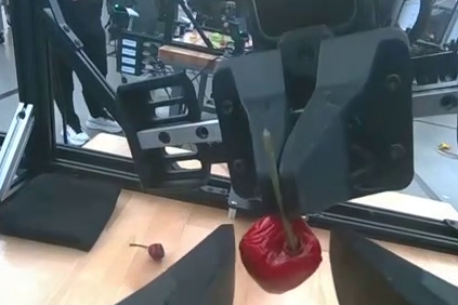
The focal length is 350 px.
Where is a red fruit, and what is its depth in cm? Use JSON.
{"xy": [280, 266], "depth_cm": 10.0}
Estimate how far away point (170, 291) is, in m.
0.07
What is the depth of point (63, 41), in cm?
45.4
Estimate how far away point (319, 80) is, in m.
0.12
